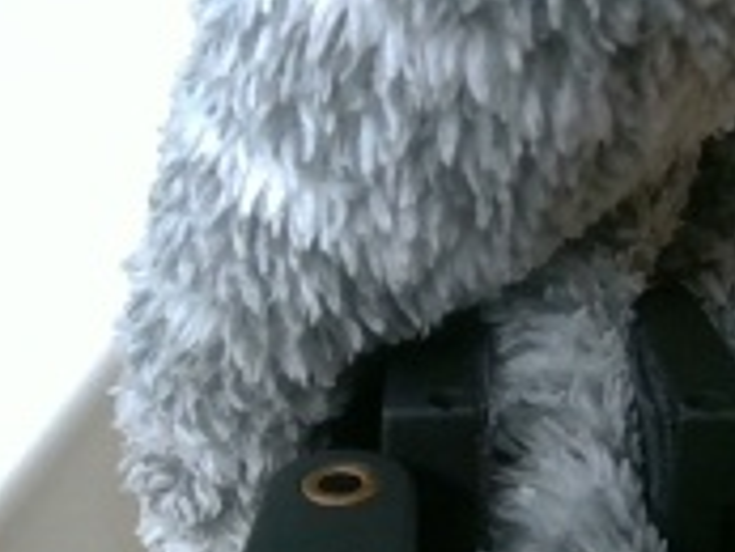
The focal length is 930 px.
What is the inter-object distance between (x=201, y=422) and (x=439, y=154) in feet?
0.118

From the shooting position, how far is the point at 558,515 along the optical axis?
0.078m

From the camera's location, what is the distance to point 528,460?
0.081 m

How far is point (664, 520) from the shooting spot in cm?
7.6

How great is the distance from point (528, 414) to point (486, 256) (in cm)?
1.5

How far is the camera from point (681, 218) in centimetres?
10.4

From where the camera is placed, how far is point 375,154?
0.074 meters

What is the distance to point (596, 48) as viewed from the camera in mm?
68

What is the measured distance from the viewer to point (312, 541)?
2.66 inches

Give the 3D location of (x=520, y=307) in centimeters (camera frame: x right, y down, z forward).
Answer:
(1.5, 0.3, 8.7)

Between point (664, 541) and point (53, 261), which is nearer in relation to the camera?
point (664, 541)

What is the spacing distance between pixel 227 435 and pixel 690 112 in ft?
0.168

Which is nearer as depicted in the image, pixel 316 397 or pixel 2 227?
pixel 316 397

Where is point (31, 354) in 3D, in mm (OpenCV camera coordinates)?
(-115, 27, 328)

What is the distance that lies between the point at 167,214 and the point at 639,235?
4.5 centimetres

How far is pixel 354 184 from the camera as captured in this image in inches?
3.00

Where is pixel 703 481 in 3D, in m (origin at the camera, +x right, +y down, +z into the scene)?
(0.028, 0.017, 0.073)

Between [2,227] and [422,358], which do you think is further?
[2,227]

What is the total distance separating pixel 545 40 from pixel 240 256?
32mm

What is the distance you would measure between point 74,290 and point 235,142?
27.4cm

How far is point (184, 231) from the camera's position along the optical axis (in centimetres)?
8.4
